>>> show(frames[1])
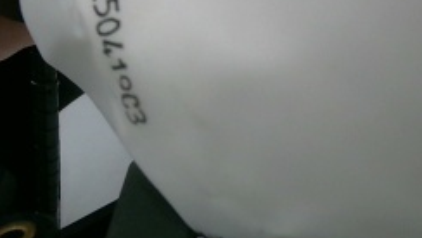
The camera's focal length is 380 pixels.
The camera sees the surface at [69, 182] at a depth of 305 mm.
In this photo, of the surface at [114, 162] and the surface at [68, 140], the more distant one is the surface at [68, 140].
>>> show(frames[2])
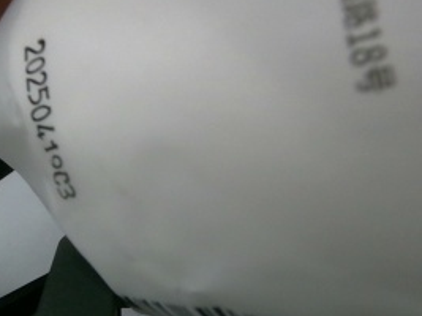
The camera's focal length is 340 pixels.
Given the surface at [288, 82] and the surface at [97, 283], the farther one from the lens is the surface at [97, 283].
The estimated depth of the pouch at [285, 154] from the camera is 52 mm.
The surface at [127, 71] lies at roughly 58 mm from the camera.
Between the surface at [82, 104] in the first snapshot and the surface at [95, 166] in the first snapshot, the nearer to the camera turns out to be the surface at [95, 166] in the first snapshot.
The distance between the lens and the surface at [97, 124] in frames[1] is 341 mm.
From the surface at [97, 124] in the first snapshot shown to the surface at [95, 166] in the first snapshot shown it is 54 mm.
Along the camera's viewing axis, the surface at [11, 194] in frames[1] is 301 mm out.
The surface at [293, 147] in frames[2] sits 51 mm from the camera.
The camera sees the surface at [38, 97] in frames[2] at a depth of 64 mm.
